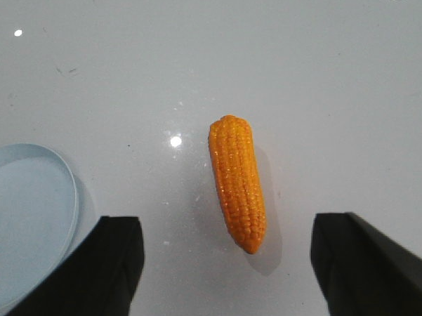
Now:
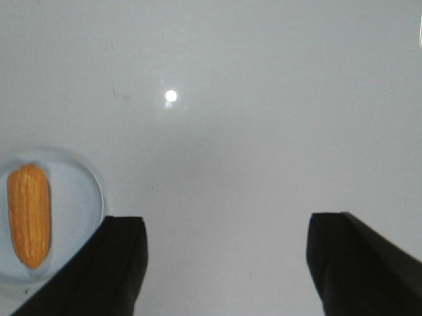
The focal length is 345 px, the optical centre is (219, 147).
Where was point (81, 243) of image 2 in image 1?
[63, 232]
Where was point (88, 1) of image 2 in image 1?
[12, 7]
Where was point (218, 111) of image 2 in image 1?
[175, 43]
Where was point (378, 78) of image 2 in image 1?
out of view
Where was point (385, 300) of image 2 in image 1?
on the gripper
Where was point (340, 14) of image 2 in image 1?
out of view
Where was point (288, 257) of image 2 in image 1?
[313, 151]
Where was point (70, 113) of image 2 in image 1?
[18, 108]
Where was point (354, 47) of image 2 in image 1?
out of view
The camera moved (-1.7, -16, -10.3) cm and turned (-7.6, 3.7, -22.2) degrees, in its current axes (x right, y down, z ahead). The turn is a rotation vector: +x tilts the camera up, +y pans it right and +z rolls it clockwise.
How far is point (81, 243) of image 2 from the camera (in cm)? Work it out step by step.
Match in image 1: (63, 232)
Lens distortion: small
Without the rotation = (63, 232) rotated by (7.6, -3.7, 22.2) degrees = (25, 118)
Disparity in y = 118 - 243 = -125 px
Pixels from centre = 118 - 147 = -29 px
Depth = (focal length × move down - pixels from centre × move ahead) / disparity = (345 × (-16) - (-29) × (-10.3)) / (-125) = (-5520 - 298.7) / (-125) = -5818.7 / (-125) = 46.5 cm
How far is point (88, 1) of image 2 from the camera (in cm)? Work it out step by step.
Match in image 1: (12, 7)
Lens distortion: small
Without the rotation = (12, 7) rotated by (7.6, -3.7, 22.2) degrees = (49, -139)
Disparity in y = -139 - 1 = -140 px
Pixels from centre = -139 - 147 = -286 px
Depth = (focal length × move down - pixels from centre × move ahead) / disparity = (345 × (-16) - (-286) × (-10.3)) / (-140) = (-5520 - 2945.8) / (-140) = -8465.8 / (-140) = 60.5 cm
